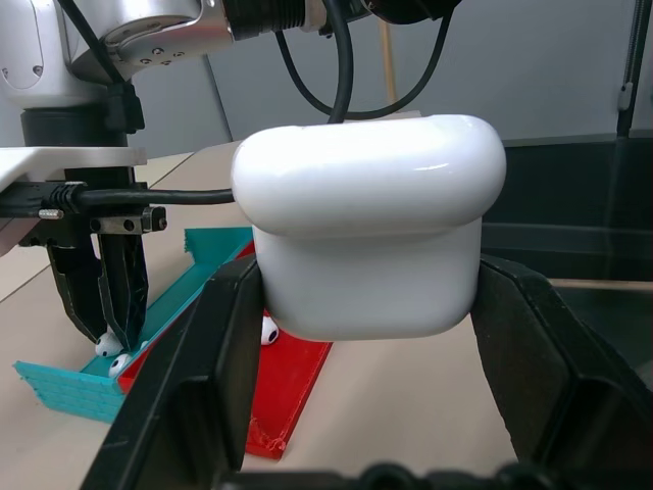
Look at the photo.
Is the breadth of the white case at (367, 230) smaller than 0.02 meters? no
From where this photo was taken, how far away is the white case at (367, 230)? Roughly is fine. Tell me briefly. Roughly 0.07 meters.
